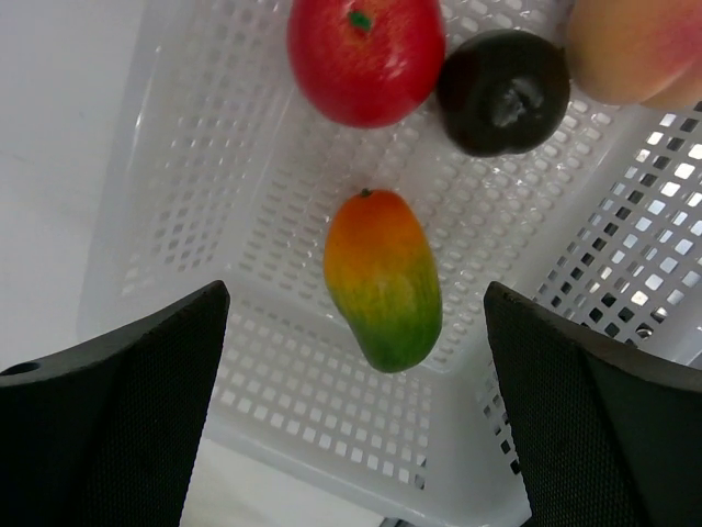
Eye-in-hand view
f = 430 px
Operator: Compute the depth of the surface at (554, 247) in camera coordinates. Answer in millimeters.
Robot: about 274 mm
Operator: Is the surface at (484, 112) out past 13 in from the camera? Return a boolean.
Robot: false
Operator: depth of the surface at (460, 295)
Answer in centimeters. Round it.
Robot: about 30 cm
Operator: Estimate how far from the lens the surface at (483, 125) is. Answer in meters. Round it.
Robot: about 0.21 m
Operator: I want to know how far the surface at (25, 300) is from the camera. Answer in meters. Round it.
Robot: about 0.35 m
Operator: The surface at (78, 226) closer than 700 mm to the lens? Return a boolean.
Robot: true
